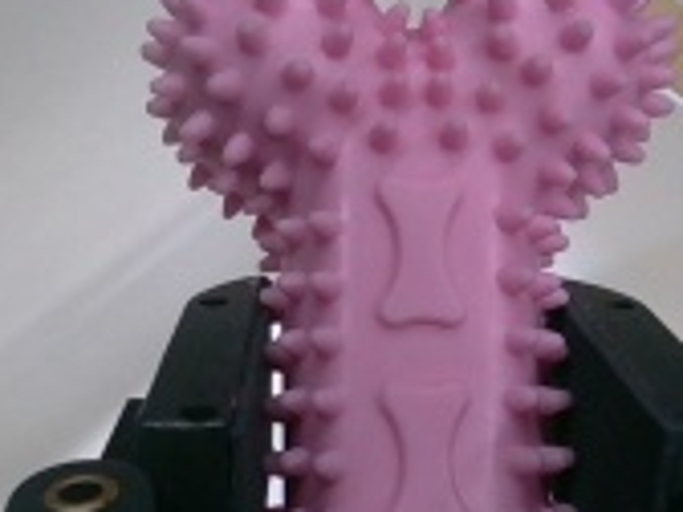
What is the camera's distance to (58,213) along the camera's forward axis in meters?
0.26

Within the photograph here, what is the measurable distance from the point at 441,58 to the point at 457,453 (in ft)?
0.13

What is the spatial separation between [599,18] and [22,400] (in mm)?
229

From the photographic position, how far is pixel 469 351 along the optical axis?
0.09 metres

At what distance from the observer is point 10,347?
273 mm

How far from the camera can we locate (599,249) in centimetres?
29.7

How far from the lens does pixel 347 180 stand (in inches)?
3.46

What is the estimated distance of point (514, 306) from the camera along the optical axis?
89 mm

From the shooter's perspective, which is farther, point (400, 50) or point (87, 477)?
point (400, 50)

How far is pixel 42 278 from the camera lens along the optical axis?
0.27 metres

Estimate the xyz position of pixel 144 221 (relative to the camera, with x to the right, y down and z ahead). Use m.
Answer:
(-0.066, -0.011, 0.293)

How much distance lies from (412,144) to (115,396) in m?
0.21

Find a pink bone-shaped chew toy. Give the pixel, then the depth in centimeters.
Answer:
(416, 404), 8.3 centimeters

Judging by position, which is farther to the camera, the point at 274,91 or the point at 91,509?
the point at 274,91

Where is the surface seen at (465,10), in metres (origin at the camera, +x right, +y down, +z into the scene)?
(0.013, -0.026, 0.095)

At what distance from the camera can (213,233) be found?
0.30 metres

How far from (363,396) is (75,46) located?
17.0 centimetres
